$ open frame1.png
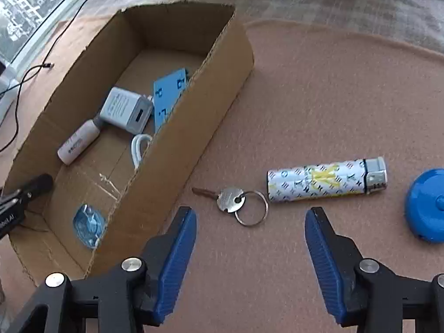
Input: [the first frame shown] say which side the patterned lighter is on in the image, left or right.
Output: right
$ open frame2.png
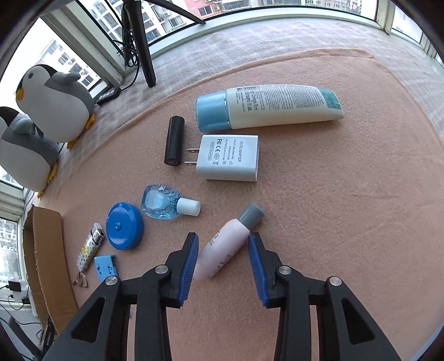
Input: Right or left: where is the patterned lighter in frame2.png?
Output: left
